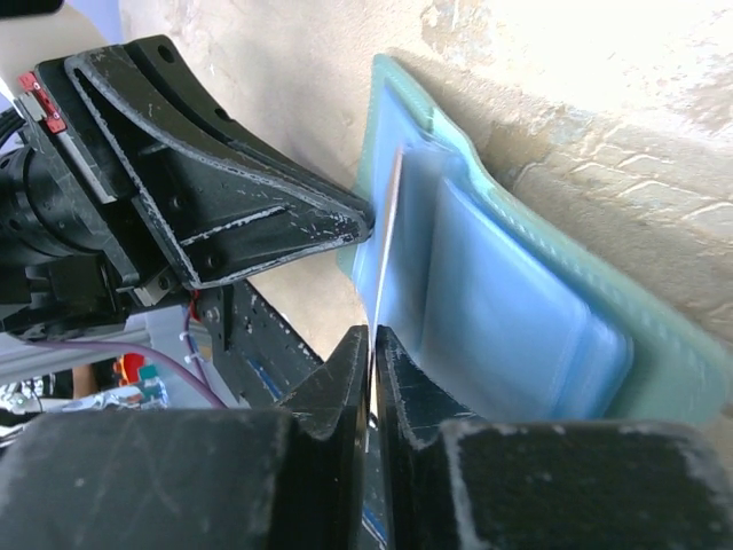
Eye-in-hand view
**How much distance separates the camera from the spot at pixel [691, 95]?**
4.0in

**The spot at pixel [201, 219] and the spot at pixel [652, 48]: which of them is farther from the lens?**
the spot at pixel [201, 219]

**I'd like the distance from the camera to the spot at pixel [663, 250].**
4.4in

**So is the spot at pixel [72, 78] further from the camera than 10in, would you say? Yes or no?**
no

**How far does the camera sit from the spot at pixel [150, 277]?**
7.5in

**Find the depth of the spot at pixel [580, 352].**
4.4in

